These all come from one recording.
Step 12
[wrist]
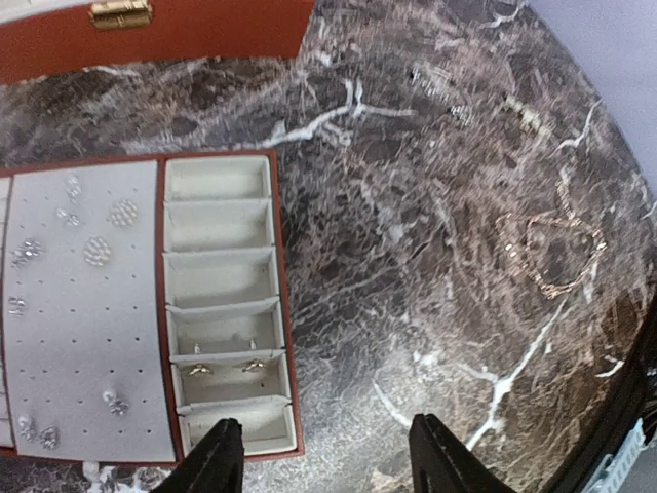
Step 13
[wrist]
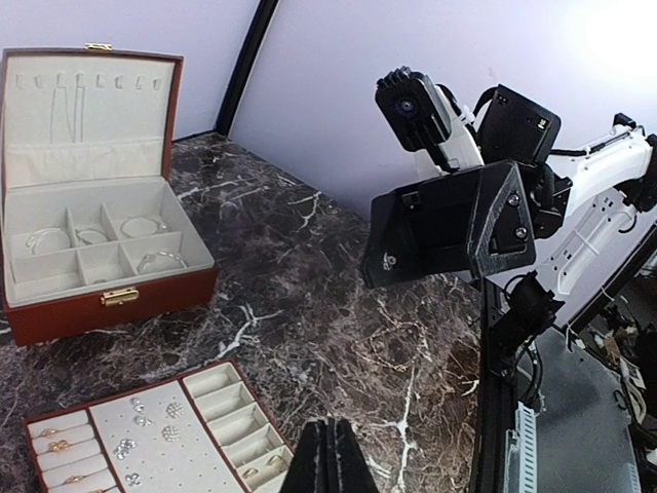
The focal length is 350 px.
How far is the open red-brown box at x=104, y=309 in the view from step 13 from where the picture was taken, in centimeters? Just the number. 29.5
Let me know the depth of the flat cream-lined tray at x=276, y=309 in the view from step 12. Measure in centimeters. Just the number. 16.6
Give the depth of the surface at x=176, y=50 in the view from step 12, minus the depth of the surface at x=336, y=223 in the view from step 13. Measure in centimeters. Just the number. -47.4
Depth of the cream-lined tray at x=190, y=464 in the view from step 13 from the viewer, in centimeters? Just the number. 23.4
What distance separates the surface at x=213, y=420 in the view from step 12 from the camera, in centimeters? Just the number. 15.1
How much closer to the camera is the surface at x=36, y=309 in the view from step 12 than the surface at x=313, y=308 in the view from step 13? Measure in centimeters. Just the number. 33.9
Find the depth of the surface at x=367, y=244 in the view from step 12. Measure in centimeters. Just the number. 20.6
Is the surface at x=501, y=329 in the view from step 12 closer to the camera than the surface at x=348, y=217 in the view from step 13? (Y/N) Y
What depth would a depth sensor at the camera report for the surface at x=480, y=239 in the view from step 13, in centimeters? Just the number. 16.7
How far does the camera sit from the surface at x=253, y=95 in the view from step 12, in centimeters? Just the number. 21.1
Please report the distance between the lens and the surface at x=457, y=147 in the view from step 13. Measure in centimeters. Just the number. 21.6
